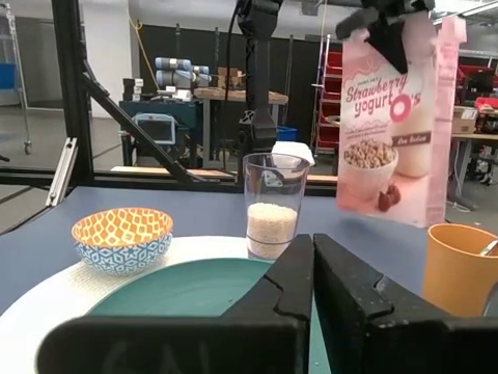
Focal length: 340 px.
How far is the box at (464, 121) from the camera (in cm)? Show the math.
Physical size ≈ 23.7 cm
Edge pixels: (463, 133), (466, 107)
Apparent size = √((466 - 463)² + (133 - 107)²) = 26 px
Distance from the camera = focal length × physical size / apparent size = 340 × 23.7 / 26 = 309.9 cm
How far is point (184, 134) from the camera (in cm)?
273.8
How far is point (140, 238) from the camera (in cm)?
46.1
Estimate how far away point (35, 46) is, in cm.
433.2
